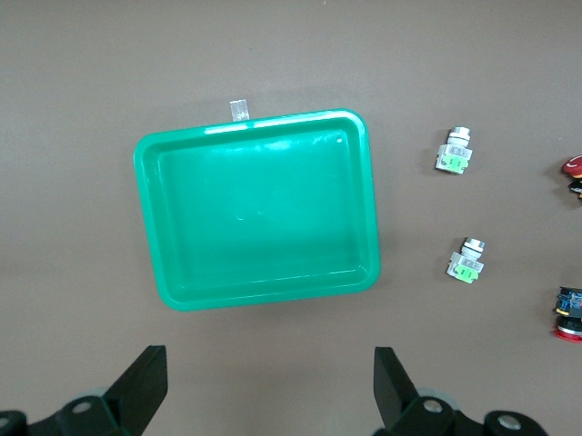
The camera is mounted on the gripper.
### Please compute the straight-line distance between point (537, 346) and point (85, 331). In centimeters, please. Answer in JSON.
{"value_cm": 73.4}

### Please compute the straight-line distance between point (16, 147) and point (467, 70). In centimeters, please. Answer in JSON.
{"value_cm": 67.8}

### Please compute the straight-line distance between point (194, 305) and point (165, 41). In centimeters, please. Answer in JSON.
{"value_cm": 38.9}

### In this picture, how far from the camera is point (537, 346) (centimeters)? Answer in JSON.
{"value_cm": 56.2}

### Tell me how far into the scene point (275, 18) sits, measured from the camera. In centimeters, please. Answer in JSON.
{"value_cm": 49.6}

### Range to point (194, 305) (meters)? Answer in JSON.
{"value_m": 0.529}

